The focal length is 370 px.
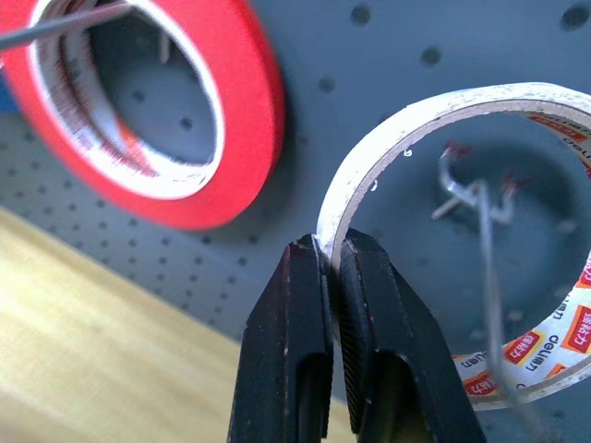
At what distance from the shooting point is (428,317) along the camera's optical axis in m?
0.068

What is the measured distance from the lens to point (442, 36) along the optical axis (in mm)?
115

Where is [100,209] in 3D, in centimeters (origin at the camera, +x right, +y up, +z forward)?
(-13.2, 0.8, 25.1)

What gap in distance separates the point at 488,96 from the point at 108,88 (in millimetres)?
164

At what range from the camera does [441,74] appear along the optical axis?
0.121m

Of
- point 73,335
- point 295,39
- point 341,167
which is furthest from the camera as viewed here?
point 73,335

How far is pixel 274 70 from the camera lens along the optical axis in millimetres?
131

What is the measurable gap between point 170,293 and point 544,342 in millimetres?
245

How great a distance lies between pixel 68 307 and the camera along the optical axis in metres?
0.265

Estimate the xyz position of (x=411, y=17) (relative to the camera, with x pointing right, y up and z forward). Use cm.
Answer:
(3.8, 6.5, 11.5)

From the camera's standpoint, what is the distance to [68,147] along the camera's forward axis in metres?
0.180

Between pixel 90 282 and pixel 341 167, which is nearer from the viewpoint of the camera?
pixel 341 167

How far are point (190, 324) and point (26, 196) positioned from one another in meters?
0.157

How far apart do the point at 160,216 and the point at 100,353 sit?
0.421 ft

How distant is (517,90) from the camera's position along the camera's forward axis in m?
0.081

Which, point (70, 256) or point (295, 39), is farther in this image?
point (70, 256)

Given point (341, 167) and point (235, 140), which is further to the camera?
point (235, 140)

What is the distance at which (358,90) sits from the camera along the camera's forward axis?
0.132 metres

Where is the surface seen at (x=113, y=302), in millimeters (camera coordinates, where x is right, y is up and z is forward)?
(-135, -62, 276)

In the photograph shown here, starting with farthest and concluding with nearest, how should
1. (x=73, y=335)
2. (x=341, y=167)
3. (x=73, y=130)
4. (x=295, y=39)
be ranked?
(x=73, y=335) → (x=73, y=130) → (x=295, y=39) → (x=341, y=167)

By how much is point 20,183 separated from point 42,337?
0.113 meters

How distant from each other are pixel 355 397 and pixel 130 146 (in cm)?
17.1

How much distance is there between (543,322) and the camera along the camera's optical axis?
0.127 meters
